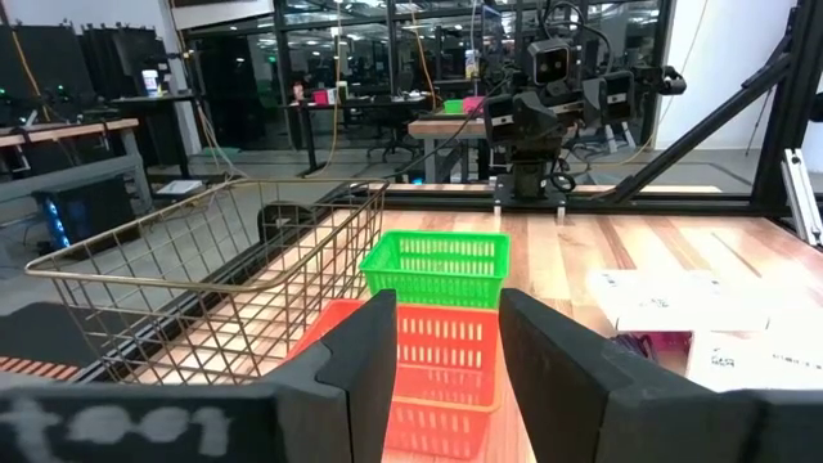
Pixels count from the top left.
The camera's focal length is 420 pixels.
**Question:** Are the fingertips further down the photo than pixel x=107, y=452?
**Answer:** no

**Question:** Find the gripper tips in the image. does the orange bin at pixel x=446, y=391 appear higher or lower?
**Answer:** lower

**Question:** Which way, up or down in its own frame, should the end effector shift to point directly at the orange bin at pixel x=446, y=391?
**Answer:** down

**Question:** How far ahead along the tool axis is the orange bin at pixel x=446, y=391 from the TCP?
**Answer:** 7.0 inches

